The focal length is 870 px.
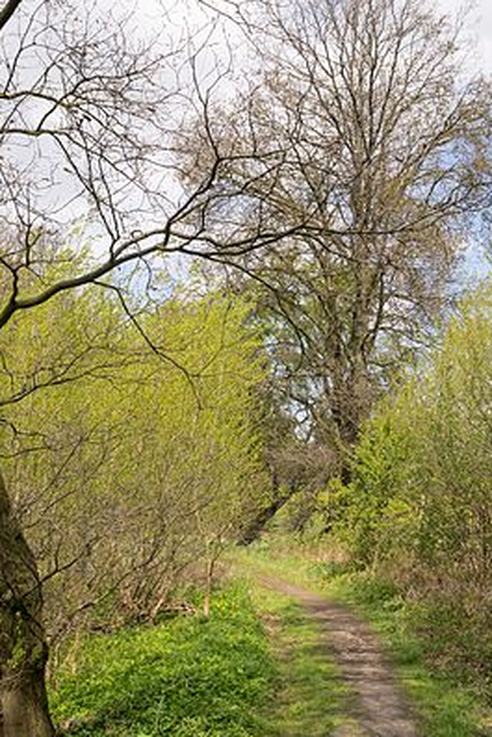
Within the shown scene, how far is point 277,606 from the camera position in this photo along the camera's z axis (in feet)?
50.5

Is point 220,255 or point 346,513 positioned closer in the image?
point 220,255

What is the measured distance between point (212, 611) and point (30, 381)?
239 inches

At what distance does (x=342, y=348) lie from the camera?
22159 millimetres

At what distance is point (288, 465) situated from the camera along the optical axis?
23509 mm

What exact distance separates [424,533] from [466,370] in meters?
4.21

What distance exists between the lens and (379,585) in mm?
15973

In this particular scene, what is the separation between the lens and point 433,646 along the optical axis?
35.7 feet

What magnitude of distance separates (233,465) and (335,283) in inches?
320

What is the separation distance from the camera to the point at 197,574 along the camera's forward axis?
14.6 meters

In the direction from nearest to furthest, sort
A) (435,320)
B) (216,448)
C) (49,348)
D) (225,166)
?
(225,166), (49,348), (216,448), (435,320)

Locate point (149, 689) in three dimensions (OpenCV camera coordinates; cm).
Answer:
(-98, 327, 873)

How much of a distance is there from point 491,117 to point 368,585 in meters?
12.5

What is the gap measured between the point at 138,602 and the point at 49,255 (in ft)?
18.7

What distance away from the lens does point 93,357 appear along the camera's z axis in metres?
9.17

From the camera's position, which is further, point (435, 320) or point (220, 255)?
point (435, 320)

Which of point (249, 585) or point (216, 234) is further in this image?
point (249, 585)

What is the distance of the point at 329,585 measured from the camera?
742 inches

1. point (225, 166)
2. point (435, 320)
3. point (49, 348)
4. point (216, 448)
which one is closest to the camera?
point (225, 166)

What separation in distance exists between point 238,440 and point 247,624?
9.79 feet

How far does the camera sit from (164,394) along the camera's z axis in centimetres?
1173

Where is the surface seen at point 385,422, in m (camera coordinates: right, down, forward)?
(2.80, 1.08, 17.32)

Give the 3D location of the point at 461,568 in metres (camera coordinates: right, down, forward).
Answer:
(3.32, 3.09, 13.15)
